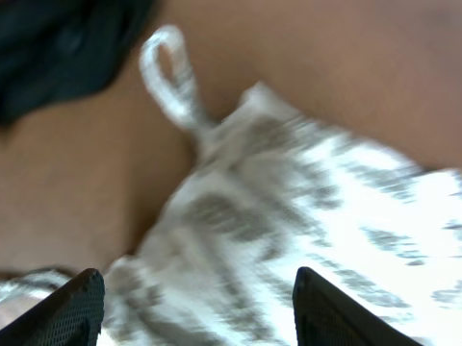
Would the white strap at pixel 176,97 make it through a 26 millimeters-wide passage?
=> nope
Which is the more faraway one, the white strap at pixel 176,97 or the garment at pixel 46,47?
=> The white strap is the farther one.
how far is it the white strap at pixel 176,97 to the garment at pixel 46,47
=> Somewhere around 91 millimeters.
